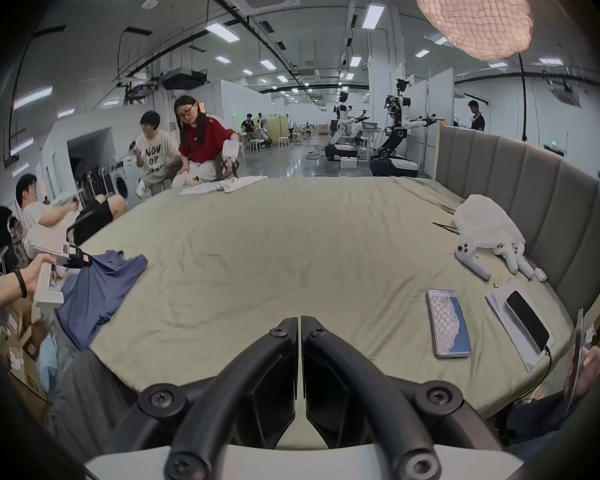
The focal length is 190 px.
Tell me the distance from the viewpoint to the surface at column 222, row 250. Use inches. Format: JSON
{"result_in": 20.4}
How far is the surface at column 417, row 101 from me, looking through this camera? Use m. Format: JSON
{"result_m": 2.557}
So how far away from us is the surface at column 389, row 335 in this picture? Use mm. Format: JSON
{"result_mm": 278}
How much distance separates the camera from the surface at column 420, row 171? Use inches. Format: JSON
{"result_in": 118.5}
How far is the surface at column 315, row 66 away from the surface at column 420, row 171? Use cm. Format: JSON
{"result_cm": 607.8}
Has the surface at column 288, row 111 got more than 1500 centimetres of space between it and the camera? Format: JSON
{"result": false}
